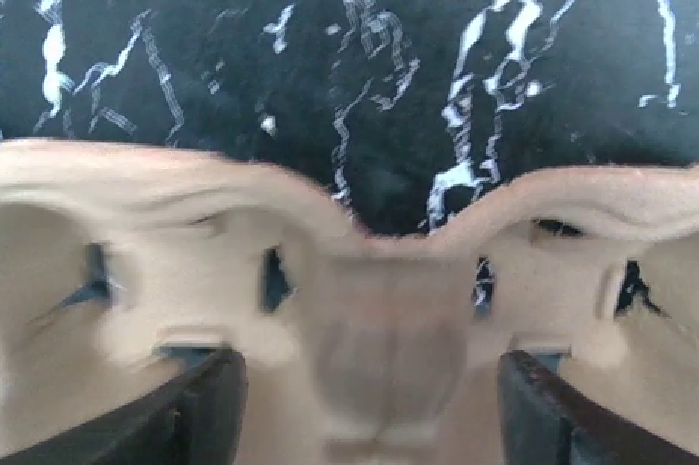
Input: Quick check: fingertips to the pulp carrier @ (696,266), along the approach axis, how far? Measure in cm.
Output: 2.7 cm
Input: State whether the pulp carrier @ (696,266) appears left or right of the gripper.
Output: Right
